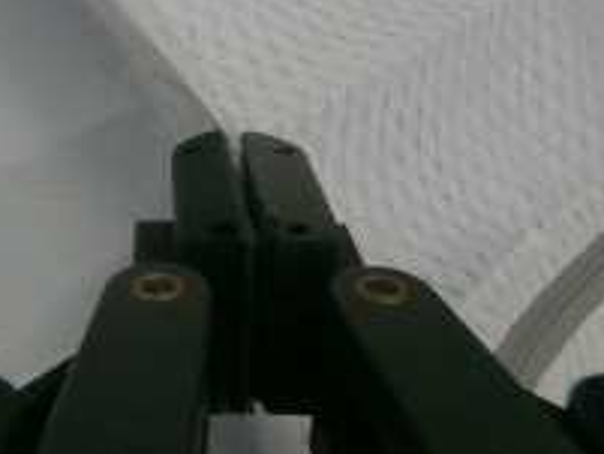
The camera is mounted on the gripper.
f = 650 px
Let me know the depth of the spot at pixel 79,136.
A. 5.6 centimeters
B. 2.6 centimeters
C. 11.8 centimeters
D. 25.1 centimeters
C
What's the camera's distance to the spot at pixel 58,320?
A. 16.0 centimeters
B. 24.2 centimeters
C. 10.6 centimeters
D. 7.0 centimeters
C
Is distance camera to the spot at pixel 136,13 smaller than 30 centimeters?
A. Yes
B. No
A
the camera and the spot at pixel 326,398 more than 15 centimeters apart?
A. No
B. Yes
A
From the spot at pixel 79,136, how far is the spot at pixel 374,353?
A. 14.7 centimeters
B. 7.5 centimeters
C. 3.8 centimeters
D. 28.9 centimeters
B
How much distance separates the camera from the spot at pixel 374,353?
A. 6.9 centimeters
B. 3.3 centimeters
A
